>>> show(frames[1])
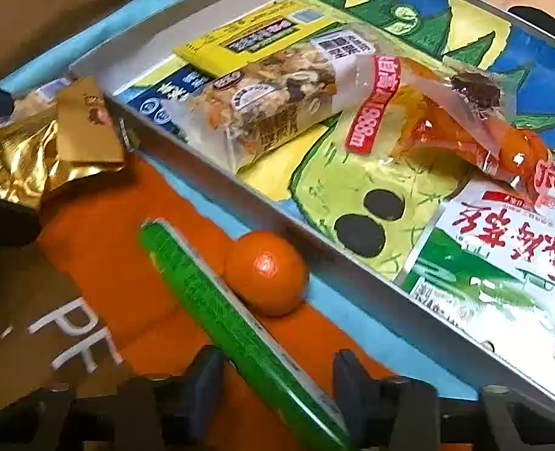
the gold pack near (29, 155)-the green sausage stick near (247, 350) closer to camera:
the green sausage stick
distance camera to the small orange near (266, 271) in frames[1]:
7 inches
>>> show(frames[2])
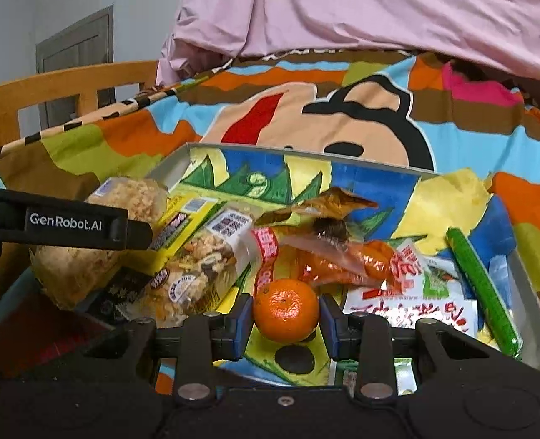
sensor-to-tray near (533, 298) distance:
6 inches
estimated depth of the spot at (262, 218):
9 inches
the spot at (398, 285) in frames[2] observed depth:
8 inches
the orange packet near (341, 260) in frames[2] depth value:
7 inches
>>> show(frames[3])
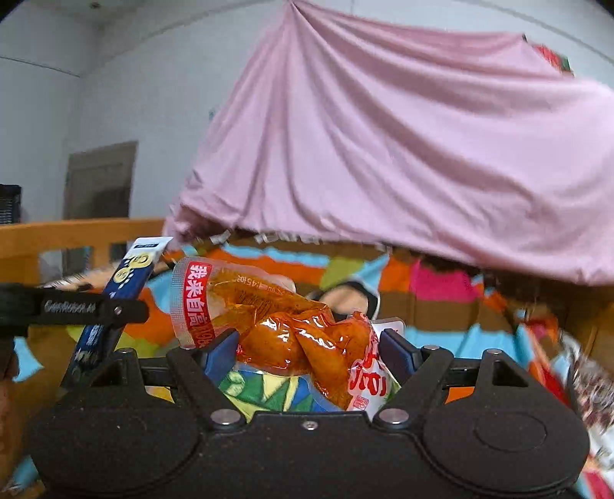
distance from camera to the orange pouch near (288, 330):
5 inches
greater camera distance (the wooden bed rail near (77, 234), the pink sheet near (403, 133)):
the pink sheet
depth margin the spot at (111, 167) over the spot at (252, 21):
13 inches
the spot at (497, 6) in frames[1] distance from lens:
12 inches
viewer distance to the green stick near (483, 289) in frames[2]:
8 inches
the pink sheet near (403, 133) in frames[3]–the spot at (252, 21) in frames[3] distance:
38 inches
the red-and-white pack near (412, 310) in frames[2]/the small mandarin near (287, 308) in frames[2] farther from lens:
the red-and-white pack
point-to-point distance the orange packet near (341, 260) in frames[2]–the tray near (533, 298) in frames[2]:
6 inches
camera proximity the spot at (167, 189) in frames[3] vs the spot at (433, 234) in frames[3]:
the spot at (433, 234) in frames[3]
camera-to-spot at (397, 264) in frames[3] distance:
20 inches
